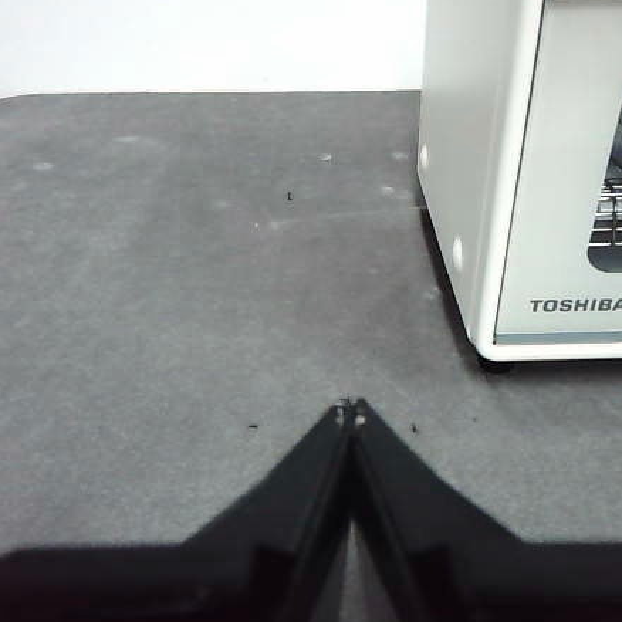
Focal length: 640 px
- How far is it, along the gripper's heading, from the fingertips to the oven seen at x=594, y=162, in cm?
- 13.1 centimetres.
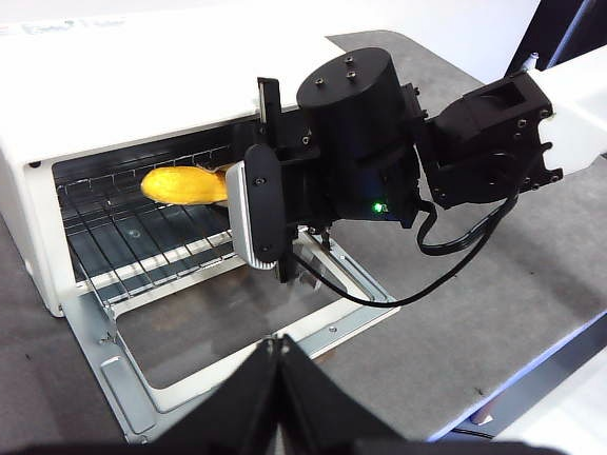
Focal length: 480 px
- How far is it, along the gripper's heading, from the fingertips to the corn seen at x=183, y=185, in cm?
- 26.2 centimetres.
